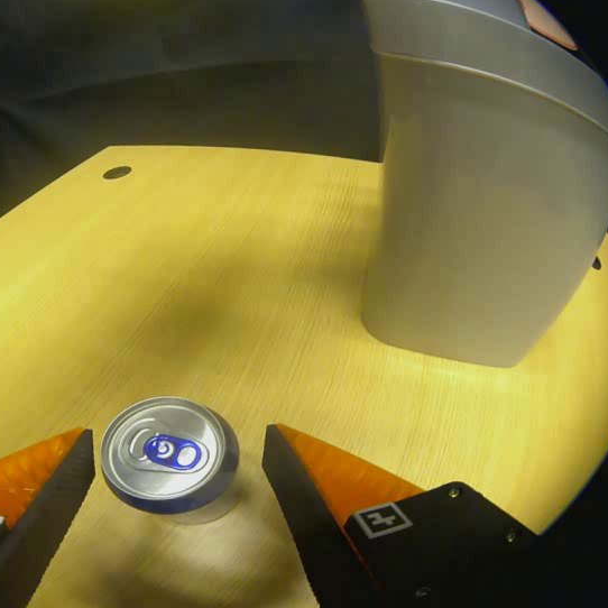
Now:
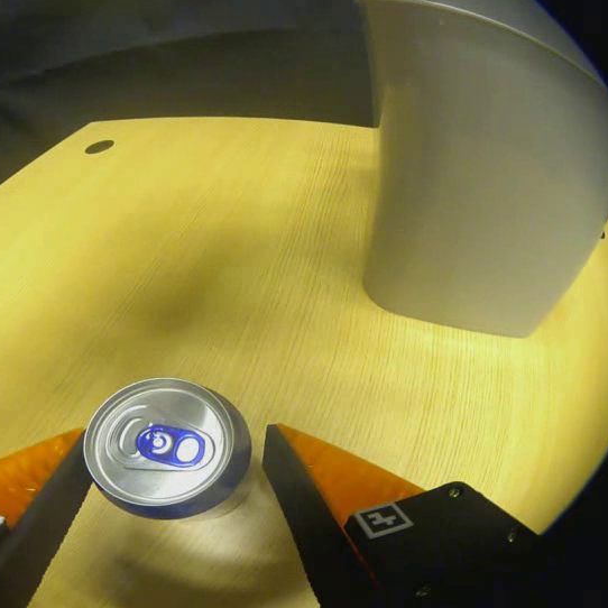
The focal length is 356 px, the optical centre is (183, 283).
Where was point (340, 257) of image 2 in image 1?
[341, 290]
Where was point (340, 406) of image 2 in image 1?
[334, 427]
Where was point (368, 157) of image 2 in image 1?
[373, 192]
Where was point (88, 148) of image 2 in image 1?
[106, 173]
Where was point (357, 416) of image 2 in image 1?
[349, 436]
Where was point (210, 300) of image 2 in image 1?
[219, 326]
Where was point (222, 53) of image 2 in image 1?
[239, 83]
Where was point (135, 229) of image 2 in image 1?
[151, 256]
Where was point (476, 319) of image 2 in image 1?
[465, 349]
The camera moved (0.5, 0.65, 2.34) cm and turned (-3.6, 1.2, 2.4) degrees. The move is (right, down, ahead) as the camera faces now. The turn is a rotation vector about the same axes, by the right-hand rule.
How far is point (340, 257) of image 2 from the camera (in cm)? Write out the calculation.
Same point in image 1: (341, 290)
Lens distortion: too large to triangulate
Estimated depth ≈ 28.1 cm
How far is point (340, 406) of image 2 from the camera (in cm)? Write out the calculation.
Same point in image 1: (334, 427)
Lens distortion: too large to triangulate
Estimated depth ≈ 19.8 cm
